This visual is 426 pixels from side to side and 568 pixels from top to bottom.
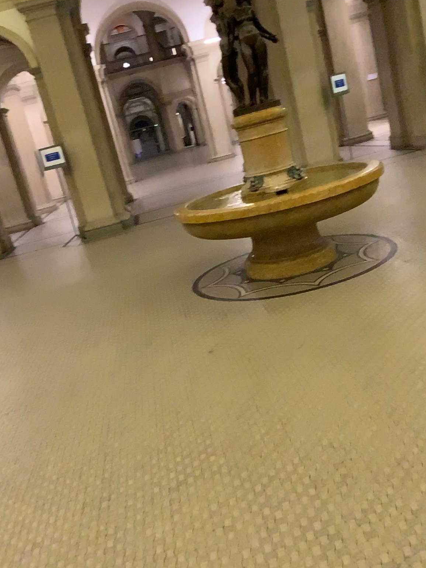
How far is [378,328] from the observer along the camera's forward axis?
12.5 feet

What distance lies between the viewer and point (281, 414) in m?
3.05

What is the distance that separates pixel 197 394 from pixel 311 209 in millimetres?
1995

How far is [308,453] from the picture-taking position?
265 cm

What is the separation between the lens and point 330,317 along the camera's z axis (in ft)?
13.7

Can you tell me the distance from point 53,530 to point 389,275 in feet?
10.5

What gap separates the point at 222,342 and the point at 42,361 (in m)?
1.50

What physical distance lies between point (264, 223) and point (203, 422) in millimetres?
2027

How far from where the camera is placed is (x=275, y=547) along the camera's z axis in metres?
2.13

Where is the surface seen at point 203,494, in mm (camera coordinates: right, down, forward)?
(-40, 892, 2522)

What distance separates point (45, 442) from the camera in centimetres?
338

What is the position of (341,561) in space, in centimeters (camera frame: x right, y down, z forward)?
(43, 92, 200)

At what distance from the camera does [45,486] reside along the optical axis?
290 cm

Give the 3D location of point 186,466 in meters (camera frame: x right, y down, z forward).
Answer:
(-0.12, 0.85, 2.76)

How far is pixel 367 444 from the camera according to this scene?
8.55 feet

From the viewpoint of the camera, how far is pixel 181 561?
2172mm
